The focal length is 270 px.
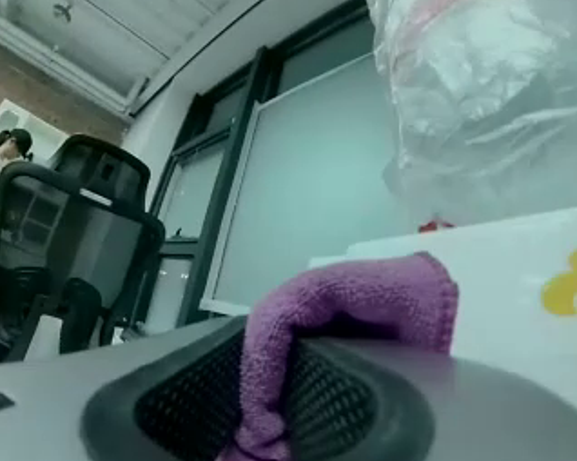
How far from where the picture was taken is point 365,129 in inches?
41.40

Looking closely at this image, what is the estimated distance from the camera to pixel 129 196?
0.737 meters

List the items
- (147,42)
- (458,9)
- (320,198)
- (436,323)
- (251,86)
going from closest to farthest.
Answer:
(436,323)
(458,9)
(320,198)
(251,86)
(147,42)

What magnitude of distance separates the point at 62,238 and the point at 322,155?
3.300 ft

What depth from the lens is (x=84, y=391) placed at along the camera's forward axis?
0.166 feet

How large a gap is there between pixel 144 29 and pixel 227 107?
1.182 m

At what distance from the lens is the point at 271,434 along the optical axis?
9.9cm

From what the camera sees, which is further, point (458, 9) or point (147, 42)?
point (147, 42)

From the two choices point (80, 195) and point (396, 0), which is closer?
point (396, 0)

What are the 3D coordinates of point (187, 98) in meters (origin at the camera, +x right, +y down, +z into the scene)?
(-0.972, -1.248, 2.323)

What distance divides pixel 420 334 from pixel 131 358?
0.083m

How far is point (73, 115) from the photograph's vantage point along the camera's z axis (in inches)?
90.19

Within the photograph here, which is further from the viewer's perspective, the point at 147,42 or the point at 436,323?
the point at 147,42

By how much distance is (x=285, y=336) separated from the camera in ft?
0.283

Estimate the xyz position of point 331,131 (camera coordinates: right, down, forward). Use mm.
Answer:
(197, -439, 1172)

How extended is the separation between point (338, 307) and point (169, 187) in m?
2.219

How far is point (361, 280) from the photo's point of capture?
89mm

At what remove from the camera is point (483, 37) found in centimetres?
15.4

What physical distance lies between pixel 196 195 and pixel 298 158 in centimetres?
79.4

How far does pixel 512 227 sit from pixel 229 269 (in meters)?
1.256

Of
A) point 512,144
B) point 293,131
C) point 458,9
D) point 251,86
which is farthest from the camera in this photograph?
point 251,86

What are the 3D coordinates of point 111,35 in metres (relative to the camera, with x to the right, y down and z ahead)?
(-1.750, -1.866, 1.943)

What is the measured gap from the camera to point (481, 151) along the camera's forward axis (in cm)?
15.6
